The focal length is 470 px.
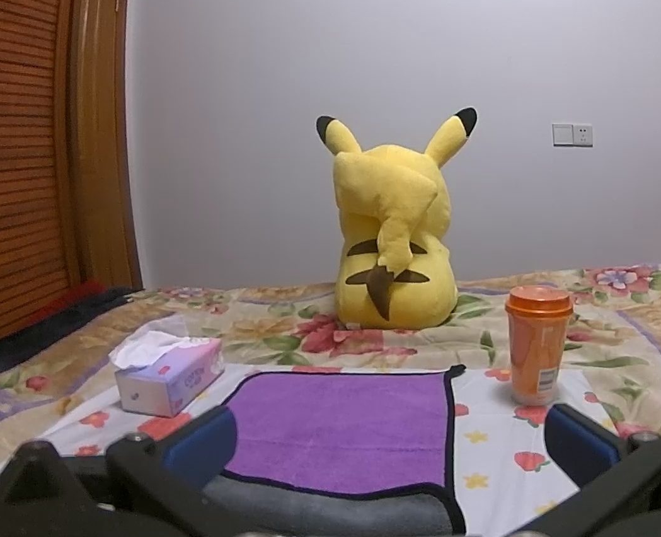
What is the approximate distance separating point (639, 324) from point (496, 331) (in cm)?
30.7

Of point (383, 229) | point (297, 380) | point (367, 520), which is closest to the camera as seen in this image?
point (367, 520)

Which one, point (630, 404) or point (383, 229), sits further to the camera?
point (383, 229)

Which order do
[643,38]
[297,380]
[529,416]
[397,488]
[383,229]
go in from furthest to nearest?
[643,38] > [383,229] > [297,380] > [529,416] > [397,488]

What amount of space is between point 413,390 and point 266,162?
1560 millimetres

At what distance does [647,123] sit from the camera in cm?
154.0

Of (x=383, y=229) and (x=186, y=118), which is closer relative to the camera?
(x=383, y=229)

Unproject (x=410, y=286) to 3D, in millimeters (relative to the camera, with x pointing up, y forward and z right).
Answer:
(-33, 854, 147)

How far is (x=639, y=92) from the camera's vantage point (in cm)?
152.3

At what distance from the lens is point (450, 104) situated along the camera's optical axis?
1743 mm

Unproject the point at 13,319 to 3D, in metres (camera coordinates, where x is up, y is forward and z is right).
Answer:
(-0.098, 0.865, -0.718)

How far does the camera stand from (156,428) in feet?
1.736

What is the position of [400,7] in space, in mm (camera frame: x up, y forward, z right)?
(1085, 1703, 253)

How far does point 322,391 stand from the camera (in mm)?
606

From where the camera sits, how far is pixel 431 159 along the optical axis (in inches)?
36.87

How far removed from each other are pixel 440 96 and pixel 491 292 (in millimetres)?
1026

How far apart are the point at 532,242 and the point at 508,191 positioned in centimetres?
23.2

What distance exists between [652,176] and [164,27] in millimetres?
2310

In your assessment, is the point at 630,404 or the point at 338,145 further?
the point at 338,145

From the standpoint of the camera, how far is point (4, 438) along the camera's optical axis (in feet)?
1.671

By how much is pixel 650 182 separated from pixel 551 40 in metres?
0.725

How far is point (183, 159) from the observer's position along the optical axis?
2052mm

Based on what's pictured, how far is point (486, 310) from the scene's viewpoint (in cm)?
94.3
